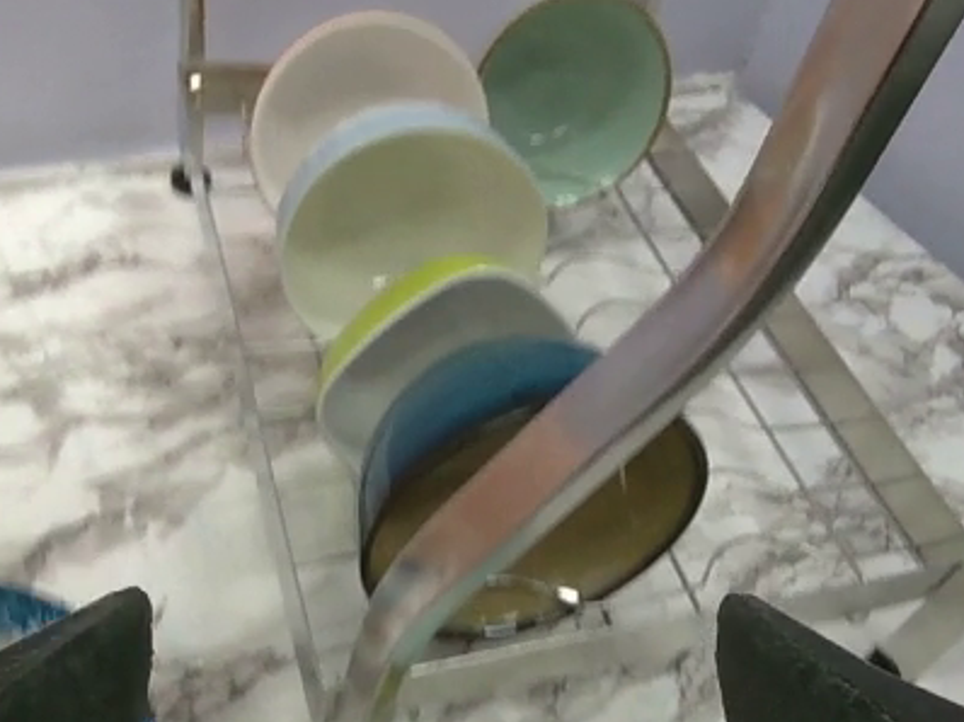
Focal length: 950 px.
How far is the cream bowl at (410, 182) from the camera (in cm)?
39.7
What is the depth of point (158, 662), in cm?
36.9
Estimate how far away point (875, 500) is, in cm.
50.9
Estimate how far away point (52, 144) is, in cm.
54.4
